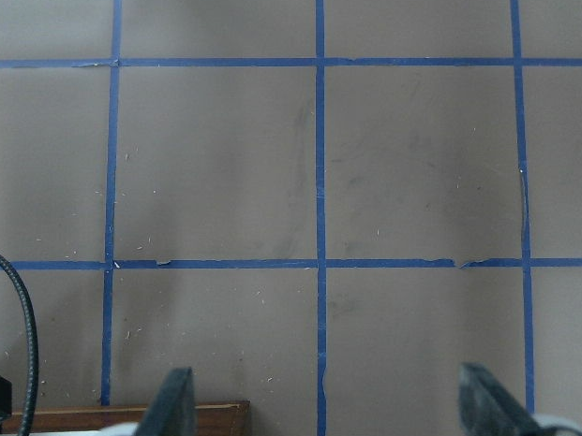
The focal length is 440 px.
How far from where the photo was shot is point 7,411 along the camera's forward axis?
13.59 inches

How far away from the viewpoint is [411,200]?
50.5cm

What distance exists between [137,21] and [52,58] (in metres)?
0.109

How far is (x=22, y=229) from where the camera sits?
498 mm

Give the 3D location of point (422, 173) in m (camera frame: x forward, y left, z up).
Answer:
(0.507, -0.153, 0.052)

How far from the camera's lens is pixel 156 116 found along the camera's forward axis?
19.96 inches

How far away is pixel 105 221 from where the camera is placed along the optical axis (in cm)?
50.0

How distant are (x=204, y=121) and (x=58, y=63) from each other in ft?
0.608

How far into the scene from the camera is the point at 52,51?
50.9 cm

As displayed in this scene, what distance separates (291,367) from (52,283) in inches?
11.39

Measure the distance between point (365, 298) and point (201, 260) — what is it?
0.192 m

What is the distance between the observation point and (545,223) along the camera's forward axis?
0.506 metres

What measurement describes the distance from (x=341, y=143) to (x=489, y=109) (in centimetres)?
18.0

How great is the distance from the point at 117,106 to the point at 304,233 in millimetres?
263

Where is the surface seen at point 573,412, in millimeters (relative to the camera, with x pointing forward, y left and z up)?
(493, -322, -222)

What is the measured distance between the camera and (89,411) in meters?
0.478

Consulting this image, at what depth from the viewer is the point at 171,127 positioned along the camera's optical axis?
1.661 ft

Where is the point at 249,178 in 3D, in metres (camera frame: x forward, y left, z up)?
(0.504, 0.048, 0.046)
